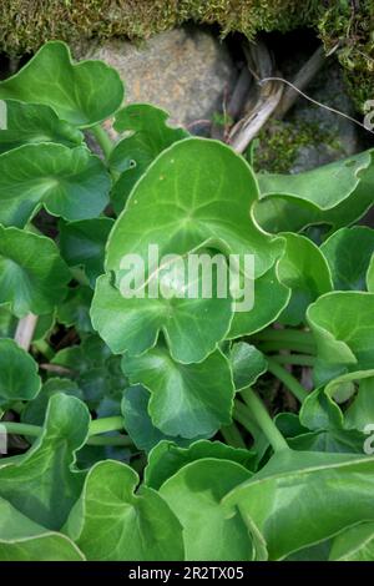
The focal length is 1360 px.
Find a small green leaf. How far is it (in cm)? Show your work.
Pixel: (122, 519)
Edge pixels: (82, 494), (182, 555)
Apparent size = sqrt((182 - 82)^2 + (555 - 494)^2) = 117 px
Physical size: about 10.3 cm
Distance = focal length * physical size / apparent size = 1360 * 10.3 / 117 = 119.7 cm
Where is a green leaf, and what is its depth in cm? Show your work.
Pixel: (193, 207)
Edge pixels: (121, 213), (256, 198)
Apparent size = sqrt((256 - 121)^2 + (213 - 198)^2) = 136 px
Physical size: about 11.8 cm
Distance = focal length * physical size / apparent size = 1360 * 11.8 / 136 = 118.0 cm
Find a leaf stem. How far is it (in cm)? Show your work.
Pixel: (264, 420)
Edge pixels: (244, 389), (283, 449)
Apparent size = sqrt((283 - 244)^2 + (449 - 389)^2) = 72 px
Physical size: about 6.7 cm
Distance = focal length * physical size / apparent size = 1360 * 6.7 / 72 = 126.6 cm
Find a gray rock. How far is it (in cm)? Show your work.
Pixel: (172, 71)
Edge pixels: (81, 54), (232, 84)
Apparent size = sqrt((232 - 81)^2 + (84 - 54)^2) = 154 px
Physical size: about 16.8 cm
Distance = focal length * physical size / apparent size = 1360 * 16.8 / 154 = 148.4 cm
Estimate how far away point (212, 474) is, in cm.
120.3
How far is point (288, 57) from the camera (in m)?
1.495
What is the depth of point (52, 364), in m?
1.483
